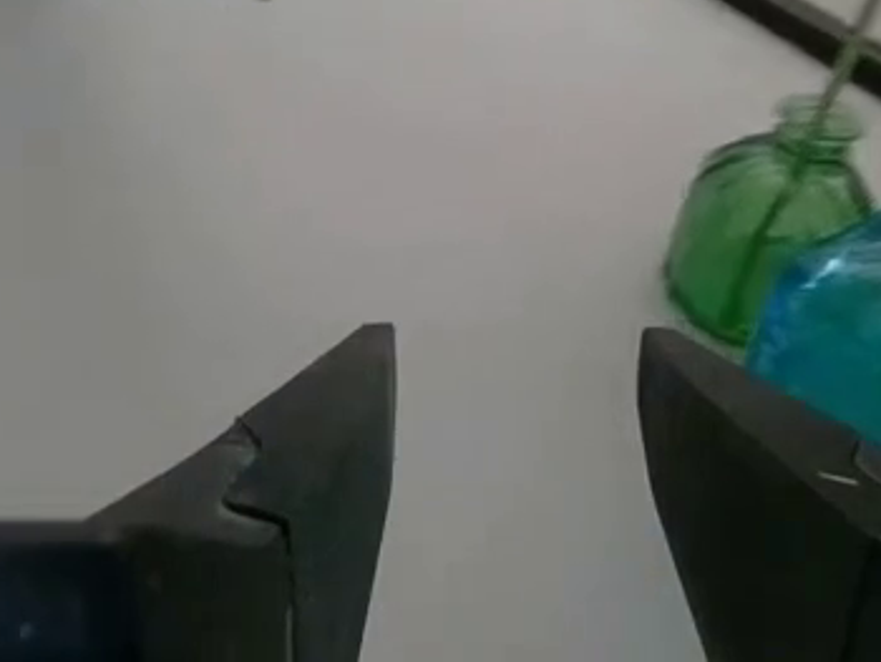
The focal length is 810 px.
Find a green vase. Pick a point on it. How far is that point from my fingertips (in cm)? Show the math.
Where the fingertips would meet: at (525, 350), depth: about 10.9 cm
Green vase: at (776, 197), depth: about 26.4 cm
Forward = object depth - fingertip depth = 26.4 - 10.9 = 15.5 cm
Right of the fingertips: about 9.7 cm
Down from the fingertips: about -2.3 cm
Total distance = sqrt(forward^2 + right^2 + down^2) = sqrt(15.5^2 + 9.7^2 + (-2.3)^2) = 18.4 cm
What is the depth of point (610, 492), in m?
0.24
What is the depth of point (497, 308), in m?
0.29
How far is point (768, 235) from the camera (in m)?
0.27
